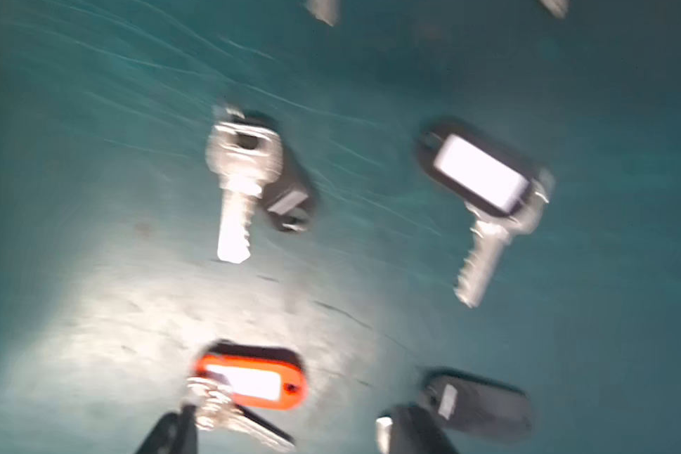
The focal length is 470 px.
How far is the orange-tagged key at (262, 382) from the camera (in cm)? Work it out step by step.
True span ≈ 4.0 cm
Endpoints: (212, 377), (305, 387)
Span in pixels = √((305 − 212)² + (387 − 377)²) = 94 px
Distance = focal length × true span / span in pixels = 470 × 4.0 / 94 = 20.0 cm
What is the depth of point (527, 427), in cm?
20.0
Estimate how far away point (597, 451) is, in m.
0.20
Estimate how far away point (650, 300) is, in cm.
18.9
